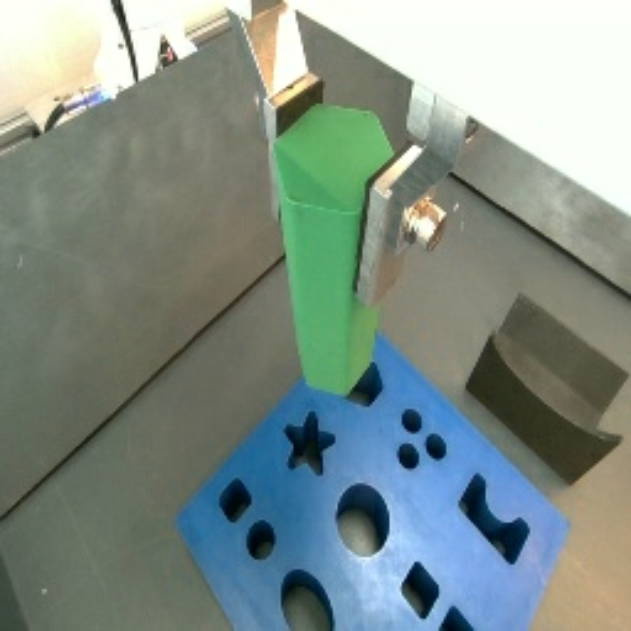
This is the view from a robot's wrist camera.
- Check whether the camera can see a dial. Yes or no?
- No.
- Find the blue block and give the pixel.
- column 370, row 506
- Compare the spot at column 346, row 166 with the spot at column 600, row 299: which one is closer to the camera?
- The spot at column 346, row 166.
